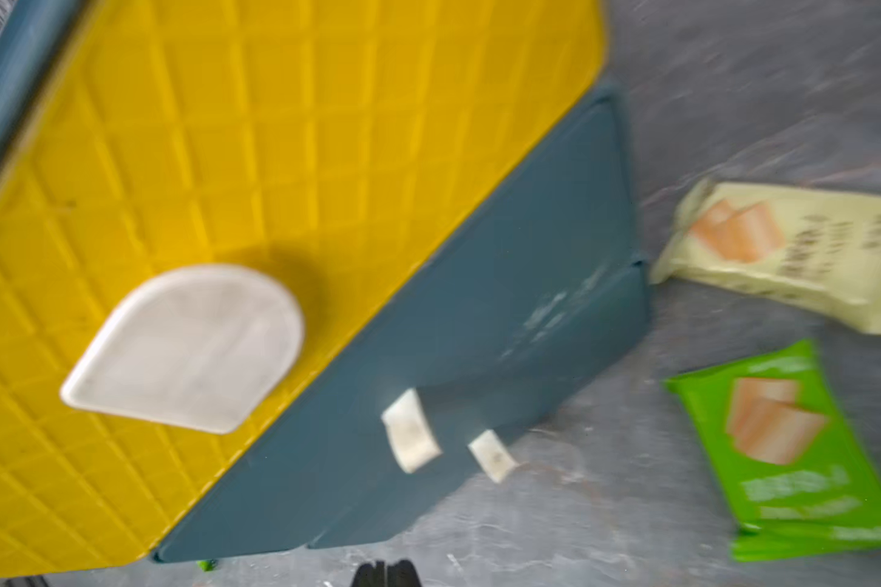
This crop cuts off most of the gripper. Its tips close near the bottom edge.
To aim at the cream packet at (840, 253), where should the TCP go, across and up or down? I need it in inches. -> right: 7.1, up: 1.9
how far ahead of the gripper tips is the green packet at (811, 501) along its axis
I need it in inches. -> 1.9
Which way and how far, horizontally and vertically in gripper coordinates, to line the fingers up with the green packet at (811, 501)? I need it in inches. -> right: 6.1, down: 1.0
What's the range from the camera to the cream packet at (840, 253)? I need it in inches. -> 6.4
